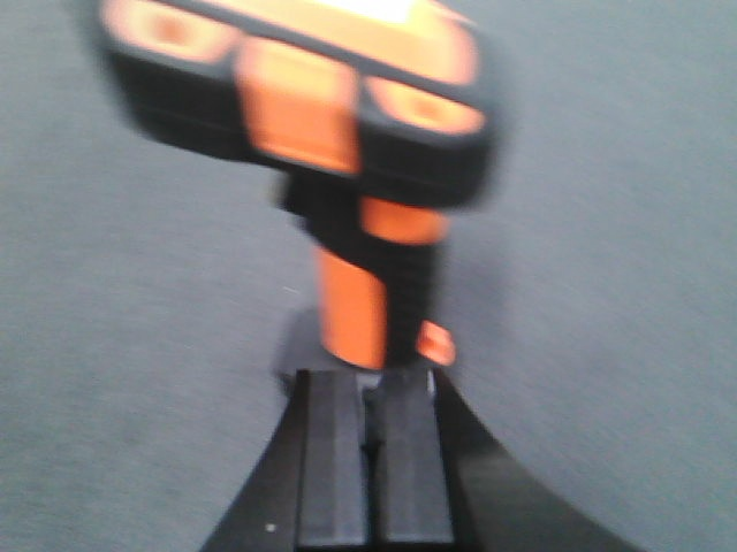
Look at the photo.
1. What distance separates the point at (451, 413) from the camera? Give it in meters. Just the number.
0.097
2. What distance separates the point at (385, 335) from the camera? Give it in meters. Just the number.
0.218
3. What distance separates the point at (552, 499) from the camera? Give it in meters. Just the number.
0.074
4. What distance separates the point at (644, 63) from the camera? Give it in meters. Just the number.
0.452
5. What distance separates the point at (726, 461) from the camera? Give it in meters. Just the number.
0.239
